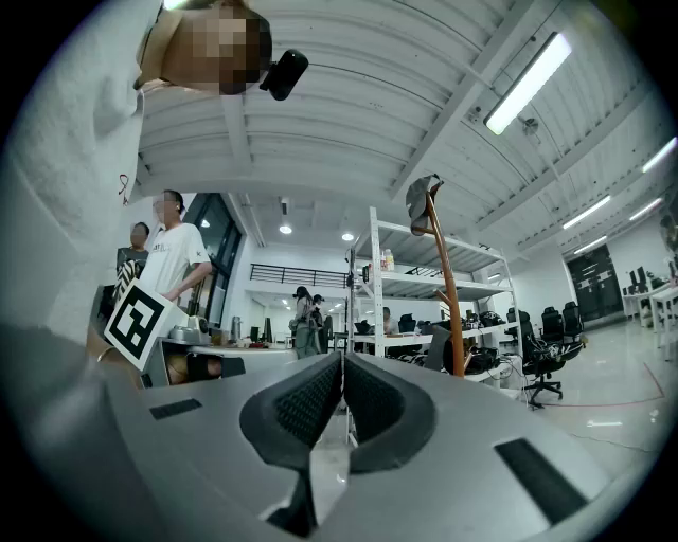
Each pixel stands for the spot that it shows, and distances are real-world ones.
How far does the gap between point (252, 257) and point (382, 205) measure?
6.286 metres

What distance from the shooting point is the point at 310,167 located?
5.788 feet

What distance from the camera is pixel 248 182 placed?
1636 millimetres

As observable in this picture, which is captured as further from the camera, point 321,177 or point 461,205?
point 461,205

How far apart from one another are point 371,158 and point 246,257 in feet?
20.165

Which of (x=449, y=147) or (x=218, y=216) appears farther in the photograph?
(x=218, y=216)

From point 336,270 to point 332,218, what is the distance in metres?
2.324

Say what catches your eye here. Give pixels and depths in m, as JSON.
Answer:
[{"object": "pole", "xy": [449, 285], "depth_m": 0.478}, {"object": "cap", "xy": [423, 198], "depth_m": 0.569}]

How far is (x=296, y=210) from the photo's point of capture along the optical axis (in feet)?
16.289

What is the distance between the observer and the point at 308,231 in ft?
19.739

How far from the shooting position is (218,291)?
4.656 metres

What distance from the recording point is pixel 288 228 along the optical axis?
586.1 cm

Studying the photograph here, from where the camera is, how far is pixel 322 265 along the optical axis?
267.54 inches

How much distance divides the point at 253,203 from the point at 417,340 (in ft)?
18.674

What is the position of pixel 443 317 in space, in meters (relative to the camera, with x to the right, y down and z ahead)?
(2.820, 1.212, 4.017)

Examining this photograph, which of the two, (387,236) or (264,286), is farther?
(264,286)

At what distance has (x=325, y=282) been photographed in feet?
21.774

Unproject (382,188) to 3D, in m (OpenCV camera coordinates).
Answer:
(0.553, -1.193, 2.049)
